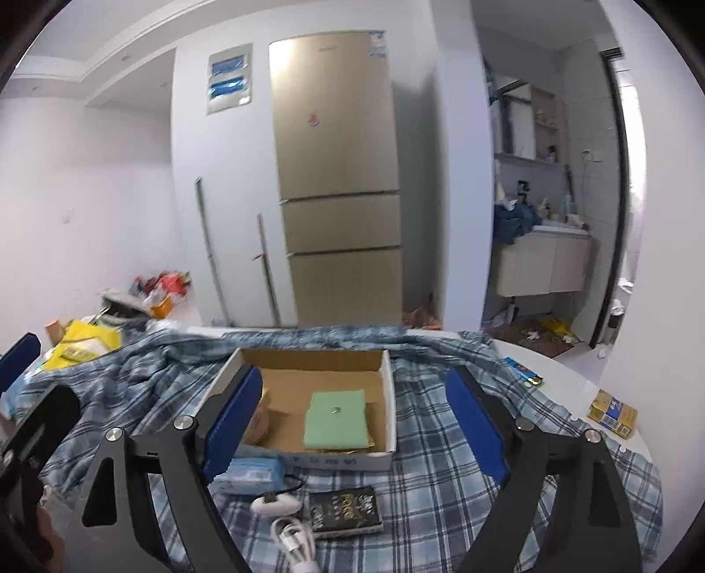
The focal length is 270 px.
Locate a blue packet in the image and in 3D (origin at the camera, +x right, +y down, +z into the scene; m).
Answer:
(521, 370), at (0.273, 0.121, 0.360)

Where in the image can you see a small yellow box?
(612,414)

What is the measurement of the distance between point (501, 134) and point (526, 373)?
1.703 m

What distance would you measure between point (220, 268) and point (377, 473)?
6.017ft

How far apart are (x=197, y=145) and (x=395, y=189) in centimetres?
140.0

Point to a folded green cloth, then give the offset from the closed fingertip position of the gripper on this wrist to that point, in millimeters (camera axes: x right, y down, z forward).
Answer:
(336, 418), offset (-18, 109, 166)

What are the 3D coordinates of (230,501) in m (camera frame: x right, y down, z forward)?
(-0.129, 0.221, 0.204)

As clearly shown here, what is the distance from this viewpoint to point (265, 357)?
16.49 inches

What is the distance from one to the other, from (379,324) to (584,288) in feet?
5.214

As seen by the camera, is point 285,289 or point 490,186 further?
point 285,289

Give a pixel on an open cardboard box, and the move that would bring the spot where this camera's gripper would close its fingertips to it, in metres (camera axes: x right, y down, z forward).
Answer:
[388,388], offset (0.047, 0.086, 0.207)

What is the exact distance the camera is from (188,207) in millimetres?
1593

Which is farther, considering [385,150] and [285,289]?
[285,289]

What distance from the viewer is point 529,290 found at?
1365 mm

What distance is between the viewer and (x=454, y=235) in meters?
1.245

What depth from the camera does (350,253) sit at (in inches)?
47.87

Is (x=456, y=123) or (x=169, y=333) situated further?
(x=456, y=123)

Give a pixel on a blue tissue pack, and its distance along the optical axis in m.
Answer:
(253, 469), 0.220 m

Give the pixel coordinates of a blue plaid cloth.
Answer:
(440, 480)

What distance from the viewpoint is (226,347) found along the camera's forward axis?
1.491ft

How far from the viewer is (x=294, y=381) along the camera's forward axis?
0.399m

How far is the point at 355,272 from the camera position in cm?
125.1

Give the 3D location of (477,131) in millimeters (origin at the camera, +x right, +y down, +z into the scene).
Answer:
(608, -787, 1032)
